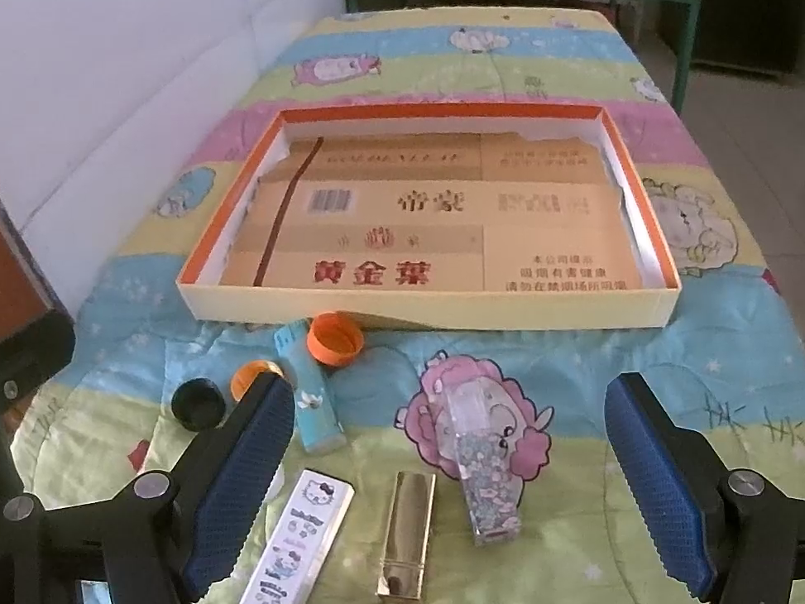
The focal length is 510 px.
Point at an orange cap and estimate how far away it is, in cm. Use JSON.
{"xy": [336, 340], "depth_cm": 27.5}
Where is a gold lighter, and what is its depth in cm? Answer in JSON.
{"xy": [407, 535], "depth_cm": 20.3}
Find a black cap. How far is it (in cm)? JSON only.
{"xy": [198, 401], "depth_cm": 24.7}
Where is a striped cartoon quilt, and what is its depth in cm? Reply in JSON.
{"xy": [711, 340], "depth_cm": 27.9}
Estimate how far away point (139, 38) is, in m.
0.373
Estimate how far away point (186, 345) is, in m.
0.285
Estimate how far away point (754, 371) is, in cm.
25.8
